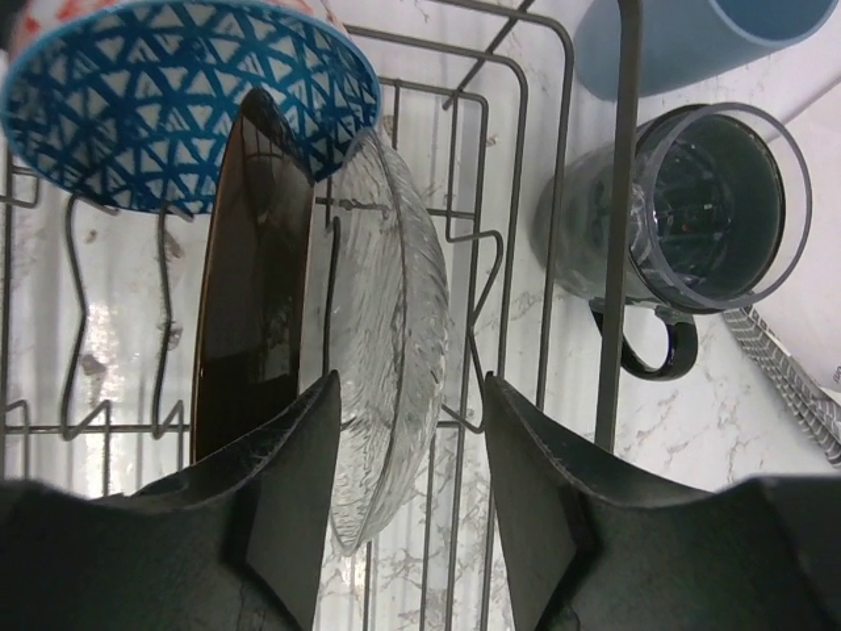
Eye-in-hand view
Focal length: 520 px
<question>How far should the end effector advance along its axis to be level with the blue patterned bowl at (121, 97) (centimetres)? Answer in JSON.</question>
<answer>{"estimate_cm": 9.6}</answer>
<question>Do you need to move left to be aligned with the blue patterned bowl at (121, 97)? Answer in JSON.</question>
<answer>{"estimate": true}</answer>
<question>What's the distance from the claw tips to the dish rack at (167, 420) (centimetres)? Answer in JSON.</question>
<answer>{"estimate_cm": 16.1}</answer>
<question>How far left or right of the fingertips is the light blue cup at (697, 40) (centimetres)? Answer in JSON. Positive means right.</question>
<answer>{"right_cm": 11.9}</answer>
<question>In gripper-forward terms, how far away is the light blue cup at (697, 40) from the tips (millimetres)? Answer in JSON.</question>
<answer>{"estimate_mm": 143}</answer>
